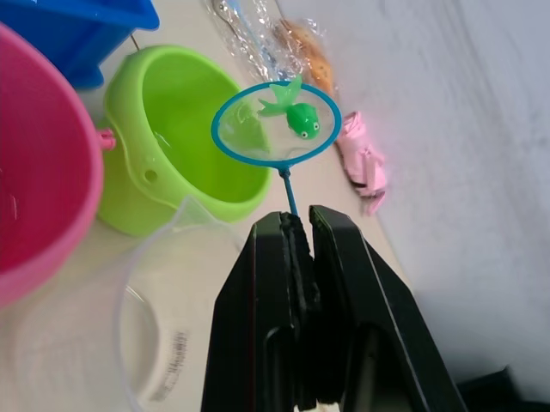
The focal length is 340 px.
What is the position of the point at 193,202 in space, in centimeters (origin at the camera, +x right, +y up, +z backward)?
(-4.6, 0.1, -18.8)

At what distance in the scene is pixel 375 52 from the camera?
22.83 inches

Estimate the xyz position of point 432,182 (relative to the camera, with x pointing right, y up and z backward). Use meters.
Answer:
(0.290, 0.039, -0.619)

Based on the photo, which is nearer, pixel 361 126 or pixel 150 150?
pixel 150 150

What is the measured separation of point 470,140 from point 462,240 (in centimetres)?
19.3

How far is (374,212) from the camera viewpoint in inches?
25.90

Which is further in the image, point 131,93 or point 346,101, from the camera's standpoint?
point 346,101

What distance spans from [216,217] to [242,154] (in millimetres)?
45

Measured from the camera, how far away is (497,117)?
0.539m

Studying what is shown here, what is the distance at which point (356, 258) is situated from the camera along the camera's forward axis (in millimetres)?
66

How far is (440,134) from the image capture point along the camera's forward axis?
0.584 meters

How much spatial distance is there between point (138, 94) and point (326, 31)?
0.511 meters

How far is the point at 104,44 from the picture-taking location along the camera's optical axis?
208 millimetres

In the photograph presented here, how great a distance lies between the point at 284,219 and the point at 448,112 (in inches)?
22.94

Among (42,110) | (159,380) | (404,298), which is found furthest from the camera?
(159,380)

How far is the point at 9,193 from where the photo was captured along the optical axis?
0.548ft

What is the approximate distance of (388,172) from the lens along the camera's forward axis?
64.8 centimetres

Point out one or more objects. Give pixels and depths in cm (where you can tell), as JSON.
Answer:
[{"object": "net", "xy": [277, 124]}, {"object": "green fish", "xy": [296, 111], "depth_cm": 19.4}]
